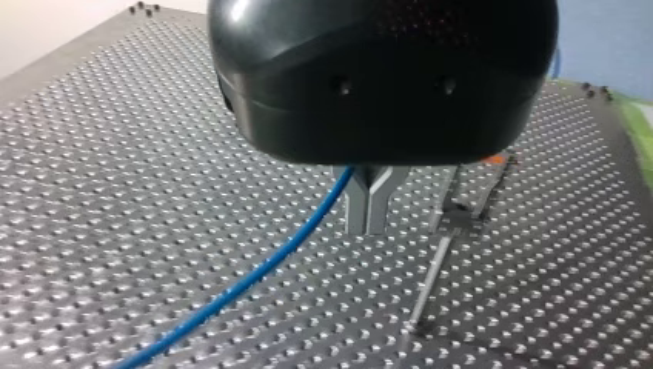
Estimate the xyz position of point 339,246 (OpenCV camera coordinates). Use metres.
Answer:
(0.007, 0.043, 0.423)

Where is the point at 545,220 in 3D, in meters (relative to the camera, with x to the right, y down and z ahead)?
(0.221, 0.022, 0.485)

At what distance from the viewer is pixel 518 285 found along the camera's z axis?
0.412 metres

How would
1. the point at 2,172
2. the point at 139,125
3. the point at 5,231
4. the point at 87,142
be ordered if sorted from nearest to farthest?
1. the point at 5,231
2. the point at 2,172
3. the point at 87,142
4. the point at 139,125

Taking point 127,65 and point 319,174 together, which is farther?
point 127,65

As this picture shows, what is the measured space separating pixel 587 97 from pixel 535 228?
0.375m

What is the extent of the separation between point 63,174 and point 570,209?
52.0 centimetres

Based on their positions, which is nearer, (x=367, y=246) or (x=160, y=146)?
(x=367, y=246)

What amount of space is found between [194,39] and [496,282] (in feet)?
1.938

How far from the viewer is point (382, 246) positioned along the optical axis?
0.429 m

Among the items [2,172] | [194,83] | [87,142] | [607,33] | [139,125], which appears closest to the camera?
[2,172]

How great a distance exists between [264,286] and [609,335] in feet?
0.926

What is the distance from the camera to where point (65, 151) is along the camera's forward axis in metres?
0.485

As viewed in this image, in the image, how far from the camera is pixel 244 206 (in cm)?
45.1

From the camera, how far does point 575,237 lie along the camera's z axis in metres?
0.472

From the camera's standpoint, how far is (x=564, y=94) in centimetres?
73.7

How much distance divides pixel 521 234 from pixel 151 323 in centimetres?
34.6

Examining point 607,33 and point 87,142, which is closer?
point 87,142

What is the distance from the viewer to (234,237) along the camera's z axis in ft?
1.383

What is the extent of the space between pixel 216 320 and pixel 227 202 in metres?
0.136

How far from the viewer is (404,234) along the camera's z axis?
1.472ft

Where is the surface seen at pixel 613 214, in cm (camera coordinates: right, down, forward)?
(30.5, 1.7, 50.8)

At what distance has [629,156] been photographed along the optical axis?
61.0cm
